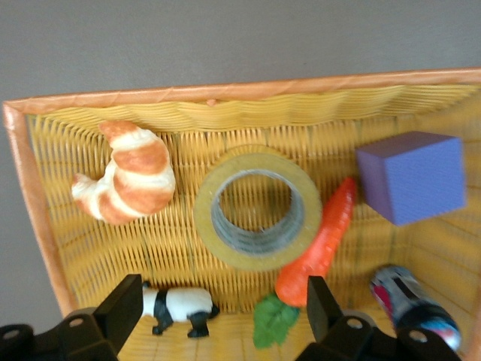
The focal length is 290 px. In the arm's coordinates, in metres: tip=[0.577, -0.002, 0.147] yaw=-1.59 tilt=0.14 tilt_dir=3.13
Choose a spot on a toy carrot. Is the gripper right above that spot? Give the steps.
Toy carrot: at (321, 245)
Spot straight below the gripper: (232, 211)
Error right in the image ≈ 0.087 m
Error up in the image ≈ -0.026 m
Image right, in the arm's axes = (cos(yaw), sin(yaw)) = (cos(-1.59), sin(-1.59)) = (-0.019, -1.000)
Image up, in the arm's axes = (-sin(yaw), cos(yaw)) = (1.000, -0.019)
Move = error right * image right + error up * image up = 0.087 * (-0.019, -1.000) + (-0.026) * (1.000, -0.019) = (-0.028, -0.087) m
Goal = tip + move = (0.577, -0.002) + (-0.028, -0.087) = (0.549, -0.089) m
Length of the move = sqrt((-0.028)^2 + (-0.087)^2) = 0.091 m
Lined up (within 0.02 m)? 0.091 >= 0.02, so no
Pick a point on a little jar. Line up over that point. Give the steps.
Little jar: at (415, 306)
Spot straight below the gripper: (232, 211)
Error right in the image ≈ 0.164 m
Error up in the image ≈ -0.071 m
Image right, in the arm's axes = (cos(yaw), sin(yaw)) = (cos(-1.59), sin(-1.59)) = (-0.019, -1.000)
Image up, in the arm's axes = (-sin(yaw), cos(yaw)) = (1.000, -0.019)
Move = error right * image right + error up * image up = 0.164 * (-0.019, -1.000) + (-0.071) * (1.000, -0.019) = (-0.074, -0.163) m
Goal = tip + move = (0.577, -0.002) + (-0.074, -0.163) = (0.503, -0.165) m
Length of the move = sqrt((-0.074)^2 + (-0.163)^2) = 0.179 m
Already lined up (within 0.02 m)? 0.179 >= 0.02, so no
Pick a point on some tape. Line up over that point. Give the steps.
Tape: at (258, 207)
Spot straight below the gripper: (232, 211)
Error right in the image ≈ 0.027 m
Error up in the image ≈ 0.003 m
Image right, in the arm's axes = (cos(yaw), sin(yaw)) = (cos(-1.59), sin(-1.59)) = (-0.019, -1.000)
Image up, in the arm's axes = (-sin(yaw), cos(yaw)) = (1.000, -0.019)
Move = error right * image right + error up * image up = 0.027 * (-0.019, -1.000) + 0.003 * (1.000, -0.019) = (0.002, -0.027) m
Goal = tip + move = (0.577, -0.002) + (0.002, -0.027) = (0.579, -0.029) m
Length of the move = sqrt(0.002^2 + (-0.027)^2) = 0.027 m
Already lined up (within 0.02 m)? 0.027 >= 0.02, so no
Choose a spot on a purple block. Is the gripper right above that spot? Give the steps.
Purple block: at (411, 176)
Spot straight below the gripper: (232, 211)
Error right in the image ≈ 0.147 m
Error up in the image ≈ 0.049 m
Image right, in the arm's axes = (cos(yaw), sin(yaw)) = (cos(-1.59), sin(-1.59)) = (-0.019, -1.000)
Image up, in the arm's axes = (-sin(yaw), cos(yaw)) = (1.000, -0.019)
Move = error right * image right + error up * image up = 0.147 * (-0.019, -1.000) + 0.049 * (1.000, -0.019) = (0.046, -0.148) m
Goal = tip + move = (0.577, -0.002) + (0.046, -0.148) = (0.623, -0.150) m
Length of the move = sqrt(0.046^2 + (-0.148)^2) = 0.155 m
Lined up (within 0.02 m)? 0.155 >= 0.02, so no
